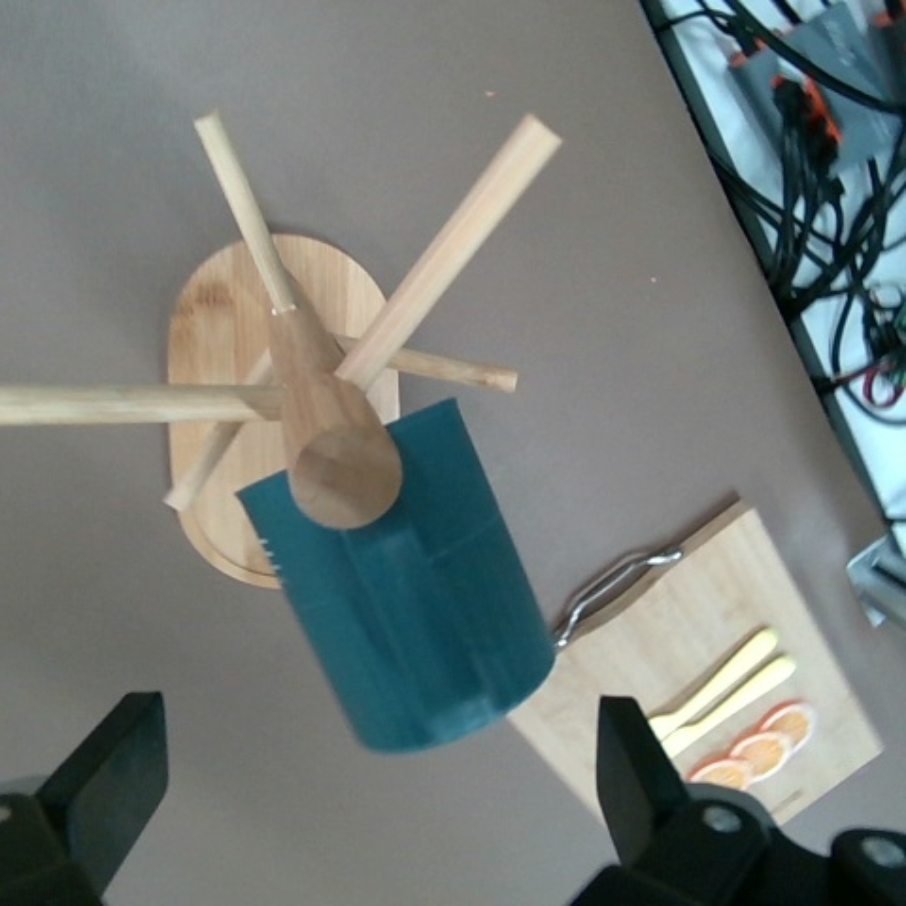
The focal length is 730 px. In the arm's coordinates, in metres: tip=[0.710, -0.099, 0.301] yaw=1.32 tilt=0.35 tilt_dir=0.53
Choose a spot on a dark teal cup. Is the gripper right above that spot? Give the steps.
Dark teal cup: pixel (414, 604)
Going straight down, the gripper lands at: (350, 633)
Error right in the image ~ 0.017 m
Error up in the image ~ 0.010 m
Image right, in the arm's axes = (cos(yaw), sin(yaw)) = (cos(1.32), sin(1.32)) = (0.248, 0.969)
Image up, in the arm's axes = (-sin(yaw), cos(yaw)) = (-0.969, 0.248)
Move = error right * image right + error up * image up = 0.017 * (0.248, 0.969) + 0.010 * (-0.969, 0.248) = (-0.005, 0.019) m
Target = tip + move = (0.710, -0.099) + (-0.005, 0.019) = (0.705, -0.080) m
Length of the move = sqrt((-0.005)**2 + 0.019**2) = 0.01965 m
Lined up (within 0.02 m)? 0.01965 < 0.02, so yes
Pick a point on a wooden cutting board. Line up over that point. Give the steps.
Wooden cutting board: pixel (657, 640)
Going straight down, the gripper lands at: (350, 633)
Error right in the image ~ 0.265 m
Error up in the image ~ -0.203 m
Image right, in the arm's axes = (cos(yaw), sin(yaw)) = (cos(1.32), sin(1.32)) = (0.248, 0.969)
Image up, in the arm's axes = (-sin(yaw), cos(yaw)) = (-0.969, 0.248)
Move = error right * image right + error up * image up = 0.265 * (0.248, 0.969) + (-0.203) * (-0.969, 0.248) = (0.262, 0.206) m
Target = tip + move = (0.710, -0.099) + (0.262, 0.206) = (0.972, 0.107) m
Length of the move = sqrt(0.262**2 + 0.206**2) = 0.333 m
Already lined up (within 0.02 m)? 0.333 >= 0.02, so no
